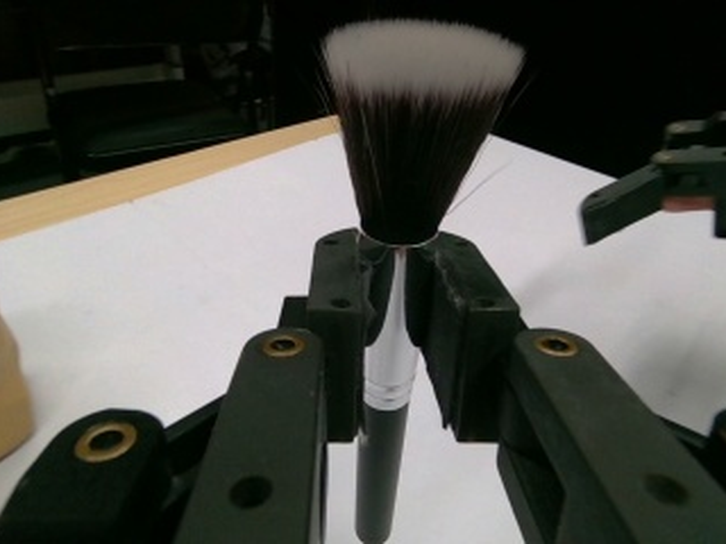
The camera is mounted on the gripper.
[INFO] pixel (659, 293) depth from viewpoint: 14.0 in
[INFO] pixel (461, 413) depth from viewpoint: 3.4 in
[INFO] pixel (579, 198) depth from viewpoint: 18.6 in
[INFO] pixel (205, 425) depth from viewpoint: 2.8 in
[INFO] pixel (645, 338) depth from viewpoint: 12.4 in
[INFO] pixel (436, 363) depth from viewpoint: 3.7 in
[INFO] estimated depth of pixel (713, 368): 11.7 in
